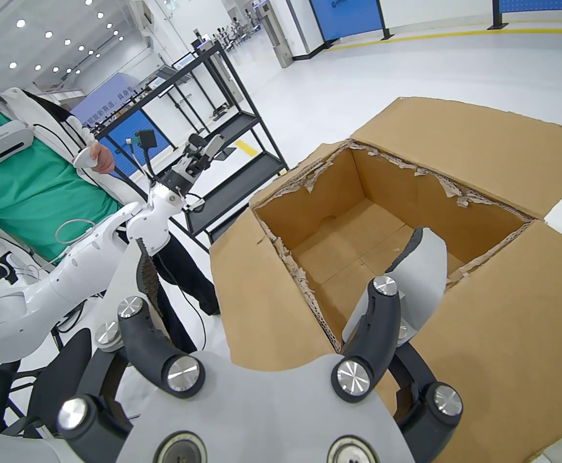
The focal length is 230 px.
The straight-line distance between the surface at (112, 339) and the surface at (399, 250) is 0.4m.
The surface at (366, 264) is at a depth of 0.4m.
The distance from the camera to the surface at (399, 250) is 0.4m.
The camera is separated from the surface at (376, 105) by 2.0m.
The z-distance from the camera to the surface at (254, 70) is 4.5m.
